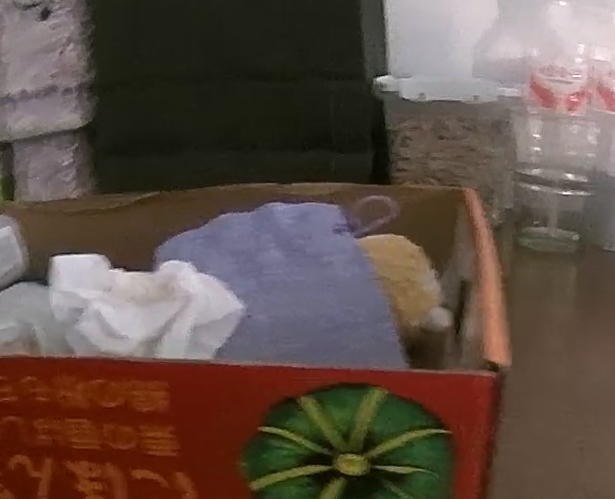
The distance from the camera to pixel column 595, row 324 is 378 millimeters.
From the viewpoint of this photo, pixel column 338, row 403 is 174 millimeters away.
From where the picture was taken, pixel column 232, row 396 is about 178 millimeters away.
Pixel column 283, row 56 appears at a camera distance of 570 millimeters.
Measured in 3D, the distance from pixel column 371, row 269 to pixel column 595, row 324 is 171 millimeters.
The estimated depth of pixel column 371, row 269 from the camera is 289 millimeters.
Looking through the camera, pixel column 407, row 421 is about 172 millimeters away.
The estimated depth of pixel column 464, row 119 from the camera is 557 millimeters.
